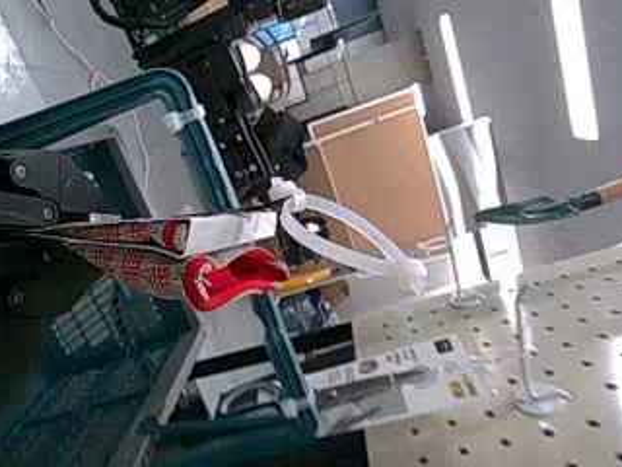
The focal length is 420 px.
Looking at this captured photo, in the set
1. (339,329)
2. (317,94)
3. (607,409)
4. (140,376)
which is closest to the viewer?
(607,409)

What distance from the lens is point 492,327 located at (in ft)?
1.372

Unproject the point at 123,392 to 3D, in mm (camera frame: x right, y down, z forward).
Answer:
(-147, 124, 321)

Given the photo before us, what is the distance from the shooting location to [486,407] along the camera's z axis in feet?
1.082

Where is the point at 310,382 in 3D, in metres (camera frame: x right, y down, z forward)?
(-0.002, 0.129, 0.367)

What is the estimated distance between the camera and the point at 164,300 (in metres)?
0.375

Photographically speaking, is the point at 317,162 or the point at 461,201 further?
the point at 461,201

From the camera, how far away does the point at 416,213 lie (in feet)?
10.079

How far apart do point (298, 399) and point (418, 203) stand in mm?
2959

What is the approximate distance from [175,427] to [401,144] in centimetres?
288.7

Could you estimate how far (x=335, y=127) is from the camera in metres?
2.889

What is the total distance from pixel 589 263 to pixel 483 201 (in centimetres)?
353.3

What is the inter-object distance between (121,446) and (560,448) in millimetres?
277

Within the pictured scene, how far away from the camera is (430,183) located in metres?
3.041

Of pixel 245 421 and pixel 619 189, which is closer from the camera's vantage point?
pixel 245 421

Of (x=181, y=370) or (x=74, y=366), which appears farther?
(x=74, y=366)

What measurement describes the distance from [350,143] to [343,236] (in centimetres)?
66.0

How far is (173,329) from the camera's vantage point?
38.1 centimetres

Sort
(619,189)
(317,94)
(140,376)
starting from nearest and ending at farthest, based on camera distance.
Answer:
(140,376) → (619,189) → (317,94)

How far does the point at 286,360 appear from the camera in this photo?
216mm

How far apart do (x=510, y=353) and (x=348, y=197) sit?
8.654 feet

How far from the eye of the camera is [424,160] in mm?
3000

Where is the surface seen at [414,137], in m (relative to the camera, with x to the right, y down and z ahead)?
(0.713, -0.667, 2.958)
